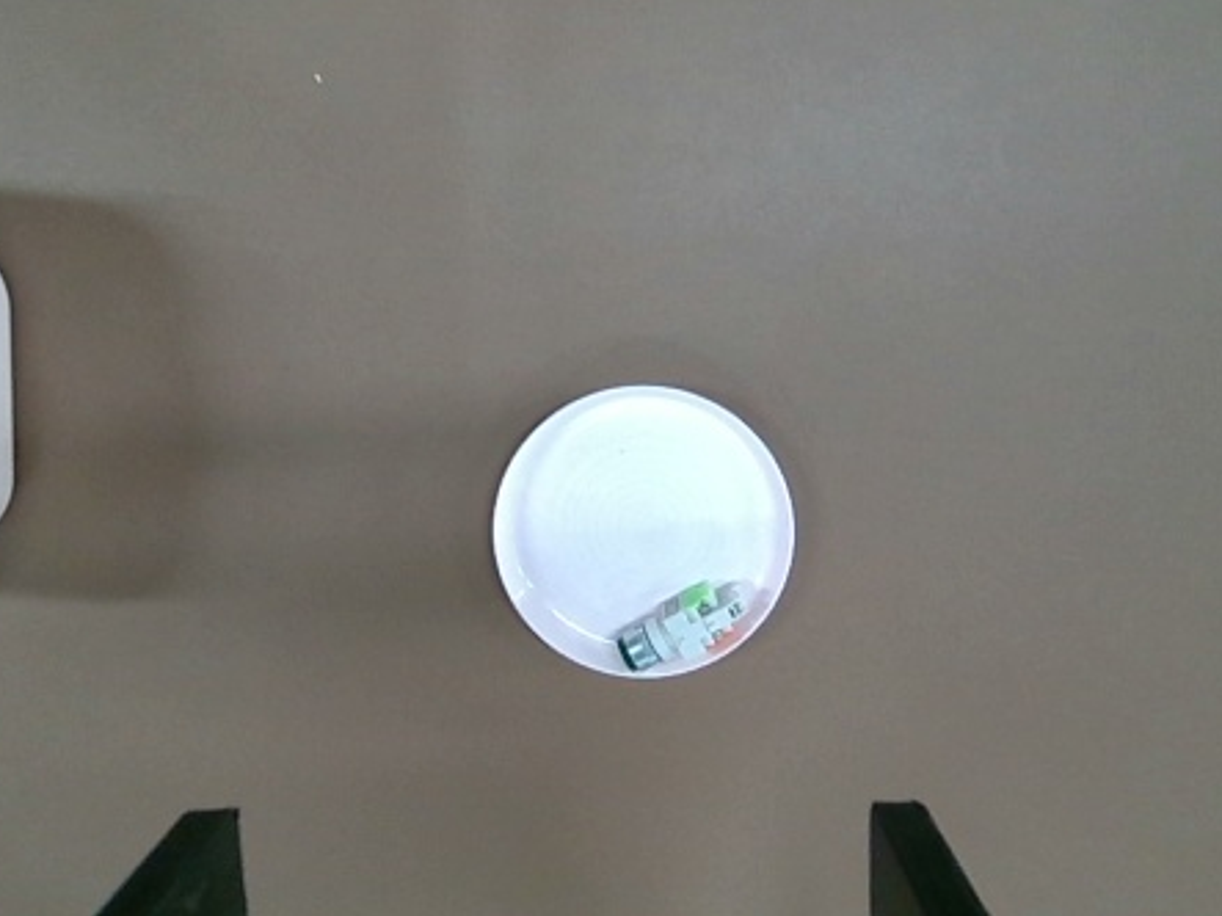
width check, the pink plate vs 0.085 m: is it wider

yes

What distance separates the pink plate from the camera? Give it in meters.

The depth of the pink plate is 0.666 m.

